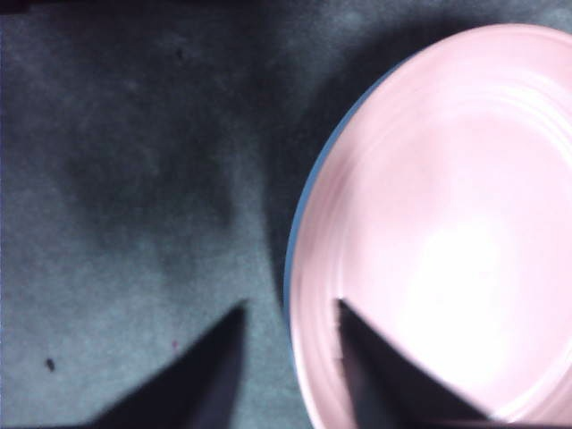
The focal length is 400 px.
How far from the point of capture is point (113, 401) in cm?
15.3

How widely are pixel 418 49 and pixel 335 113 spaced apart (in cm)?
4.8

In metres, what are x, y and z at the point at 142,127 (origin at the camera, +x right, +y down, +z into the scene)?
(-0.054, -0.032, 0.148)

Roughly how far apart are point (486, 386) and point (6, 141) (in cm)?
22.4

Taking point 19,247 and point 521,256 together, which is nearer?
point 19,247

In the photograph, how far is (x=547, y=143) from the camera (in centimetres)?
19.1

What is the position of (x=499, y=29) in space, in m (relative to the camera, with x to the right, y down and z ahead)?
(0.077, -0.069, 0.151)

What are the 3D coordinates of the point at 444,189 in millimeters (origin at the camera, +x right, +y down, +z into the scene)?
(67, -11, 180)

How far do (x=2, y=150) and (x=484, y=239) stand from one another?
0.20 metres

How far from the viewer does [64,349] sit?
0.15 metres

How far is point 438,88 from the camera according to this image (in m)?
0.16

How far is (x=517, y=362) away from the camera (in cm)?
19.8

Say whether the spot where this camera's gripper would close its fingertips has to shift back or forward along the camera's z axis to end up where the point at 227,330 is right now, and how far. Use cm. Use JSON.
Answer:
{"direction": "back", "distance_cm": 2.3}

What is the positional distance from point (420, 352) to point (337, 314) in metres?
0.09

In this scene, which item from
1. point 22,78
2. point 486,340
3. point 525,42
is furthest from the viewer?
point 486,340

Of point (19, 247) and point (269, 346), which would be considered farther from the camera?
point (269, 346)

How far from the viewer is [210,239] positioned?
0.16 m

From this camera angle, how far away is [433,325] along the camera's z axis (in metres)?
0.18

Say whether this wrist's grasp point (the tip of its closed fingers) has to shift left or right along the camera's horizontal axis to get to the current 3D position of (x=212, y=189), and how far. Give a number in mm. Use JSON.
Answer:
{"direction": "left", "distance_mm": 32}

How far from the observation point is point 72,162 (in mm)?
142

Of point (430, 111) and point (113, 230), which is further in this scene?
point (430, 111)

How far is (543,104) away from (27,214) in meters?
0.21

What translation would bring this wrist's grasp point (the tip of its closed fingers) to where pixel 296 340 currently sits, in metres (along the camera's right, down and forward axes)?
(0.000, 0.015, 0.023)

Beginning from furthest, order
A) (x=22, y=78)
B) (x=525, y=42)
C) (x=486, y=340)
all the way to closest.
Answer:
1. (x=486, y=340)
2. (x=525, y=42)
3. (x=22, y=78)

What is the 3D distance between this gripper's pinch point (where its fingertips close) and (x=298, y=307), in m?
0.03

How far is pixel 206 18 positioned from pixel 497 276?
6.64 inches

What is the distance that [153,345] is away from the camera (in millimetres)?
155
